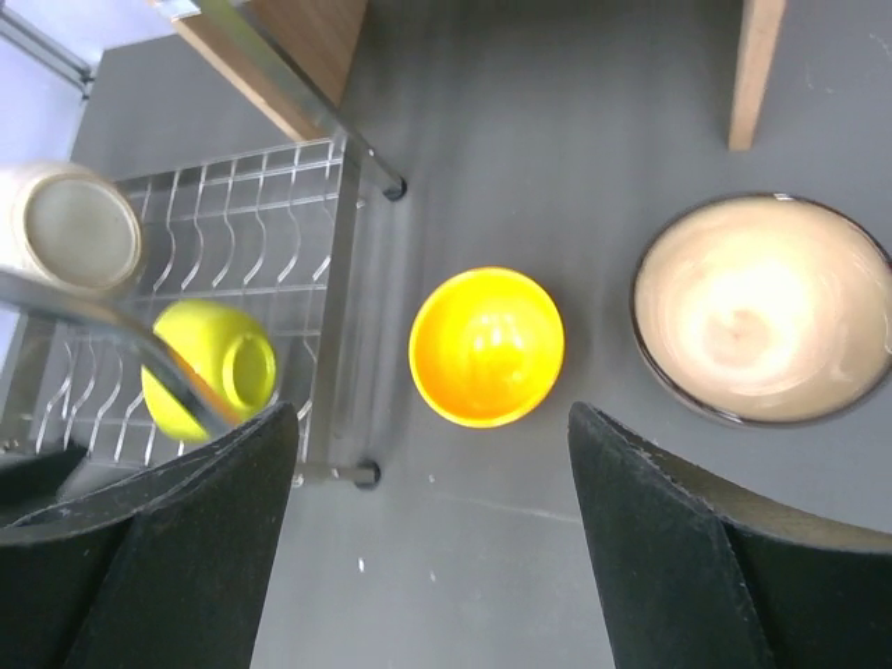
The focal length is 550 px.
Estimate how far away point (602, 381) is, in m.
0.398
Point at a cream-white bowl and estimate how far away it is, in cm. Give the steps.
Location: (763, 291)
Edge pixels: (761, 195), (761, 423)
Apparent span = 423 - 195 = 228 px
Physical span ~ 12.4 cm
Distance = focal length * physical span / apparent span = 550 * 12.4 / 228 = 29.9 cm
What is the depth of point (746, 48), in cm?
31.0
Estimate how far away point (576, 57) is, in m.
0.476
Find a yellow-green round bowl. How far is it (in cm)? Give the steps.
Location: (488, 331)
Edge pixels: (486, 268), (486, 427)
Apparent span = 427 - 268 = 159 px
Physical span ~ 11.2 cm
Distance = focal length * physical span / apparent span = 550 * 11.2 / 159 = 38.7 cm
